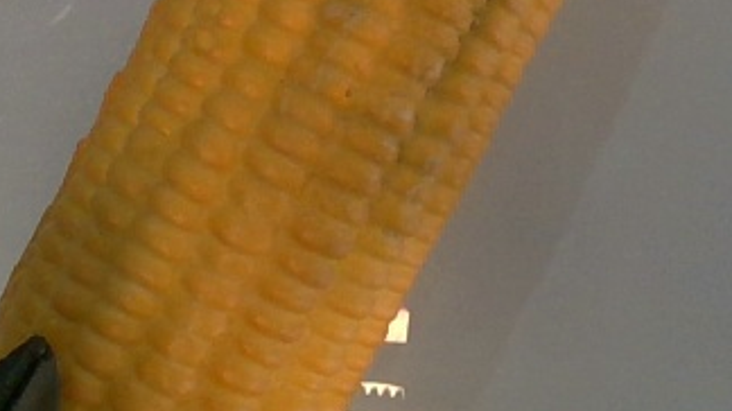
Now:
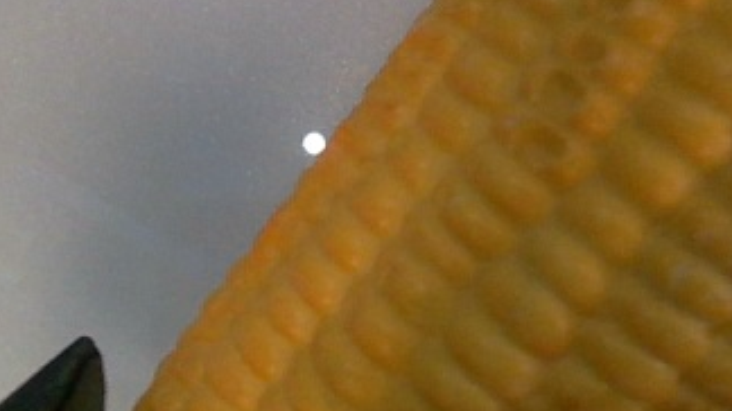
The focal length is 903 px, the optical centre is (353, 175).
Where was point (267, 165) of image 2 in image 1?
hidden
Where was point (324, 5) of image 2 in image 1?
hidden
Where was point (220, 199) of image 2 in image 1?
hidden
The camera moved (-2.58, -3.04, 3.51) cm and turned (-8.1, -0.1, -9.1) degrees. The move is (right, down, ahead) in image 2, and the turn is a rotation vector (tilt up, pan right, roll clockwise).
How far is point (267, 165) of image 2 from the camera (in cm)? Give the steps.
Same point in image 1: hidden, so can't triangulate
Depth by eye ≈ 12.8 cm
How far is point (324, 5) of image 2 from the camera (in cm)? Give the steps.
Same point in image 1: hidden, so can't triangulate
Depth by eye ≈ 12.3 cm
